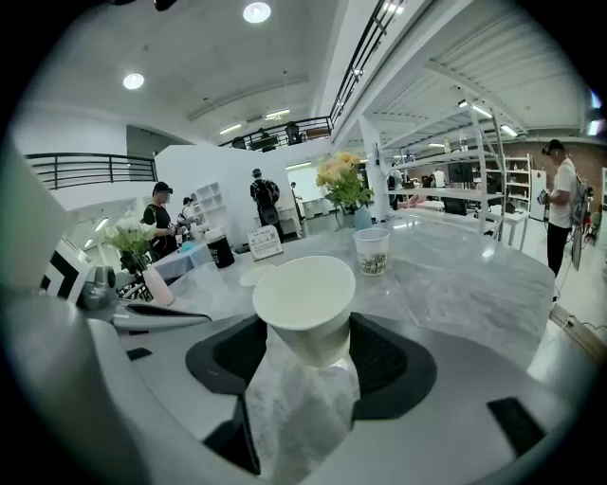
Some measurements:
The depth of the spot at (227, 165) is 9.9 feet.
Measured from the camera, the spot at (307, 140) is 14.6 feet away.
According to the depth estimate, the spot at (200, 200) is 10.1 feet from the camera.
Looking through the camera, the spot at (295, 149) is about 14.1 feet away.
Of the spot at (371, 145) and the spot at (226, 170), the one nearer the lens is the spot at (371, 145).
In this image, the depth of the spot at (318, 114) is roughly 13.6 feet.
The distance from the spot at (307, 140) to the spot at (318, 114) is 3.8 feet.
